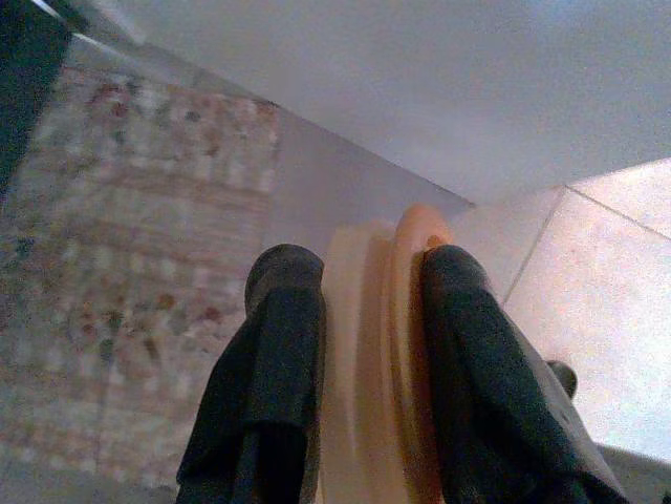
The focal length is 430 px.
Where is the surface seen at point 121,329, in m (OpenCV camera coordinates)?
(-0.350, 0.125, 0.683)

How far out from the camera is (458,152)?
452 millimetres

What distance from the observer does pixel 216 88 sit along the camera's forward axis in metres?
0.667

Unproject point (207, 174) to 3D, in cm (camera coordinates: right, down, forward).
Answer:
(-20.7, -12.1, 67.0)

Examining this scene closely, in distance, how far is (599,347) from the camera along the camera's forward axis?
2.172ft

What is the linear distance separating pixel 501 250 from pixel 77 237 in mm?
673

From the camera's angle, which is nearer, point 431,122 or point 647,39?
point 647,39

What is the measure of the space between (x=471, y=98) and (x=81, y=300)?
0.661 meters

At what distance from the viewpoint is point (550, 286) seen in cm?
66.0

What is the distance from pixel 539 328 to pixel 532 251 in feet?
0.395

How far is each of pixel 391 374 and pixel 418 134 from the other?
1.395ft

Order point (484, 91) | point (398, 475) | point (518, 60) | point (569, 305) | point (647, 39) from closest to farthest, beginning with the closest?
point (398, 475)
point (647, 39)
point (518, 60)
point (484, 91)
point (569, 305)

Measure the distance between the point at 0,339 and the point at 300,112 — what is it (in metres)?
0.606

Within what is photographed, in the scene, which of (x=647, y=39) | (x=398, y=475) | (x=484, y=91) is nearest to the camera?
(x=398, y=475)

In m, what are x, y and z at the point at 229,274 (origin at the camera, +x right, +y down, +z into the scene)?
(-0.173, 0.037, 0.675)

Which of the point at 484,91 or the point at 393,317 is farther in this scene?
the point at 484,91

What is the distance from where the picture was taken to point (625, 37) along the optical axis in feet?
0.606

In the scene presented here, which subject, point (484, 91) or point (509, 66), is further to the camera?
point (484, 91)

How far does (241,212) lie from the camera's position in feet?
2.201

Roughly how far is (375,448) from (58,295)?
771 millimetres

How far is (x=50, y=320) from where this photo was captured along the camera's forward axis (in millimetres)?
686

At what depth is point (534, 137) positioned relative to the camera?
32.6cm

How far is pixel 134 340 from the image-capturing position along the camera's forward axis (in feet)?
2.241
